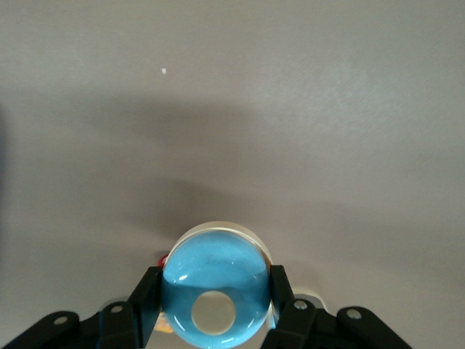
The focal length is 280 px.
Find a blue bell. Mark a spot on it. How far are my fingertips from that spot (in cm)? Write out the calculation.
Where the fingertips would meet: pixel (215, 278), depth ≈ 16.4 cm
Blue bell: pixel (215, 294), depth ≈ 12.7 cm
Ahead = object depth − fingertip depth = 12.7 − 16.4 = -3.7 cm
Right of the fingertips ≈ 0.2 cm
Down from the fingertips ≈ -0.6 cm
Total distance = √(ahead² + right² + down²) = √((-3.7)² + 0.2² + (-0.6)²) = 3.8 cm
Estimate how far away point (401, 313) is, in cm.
29.9
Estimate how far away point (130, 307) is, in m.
0.113
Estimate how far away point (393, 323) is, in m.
0.302
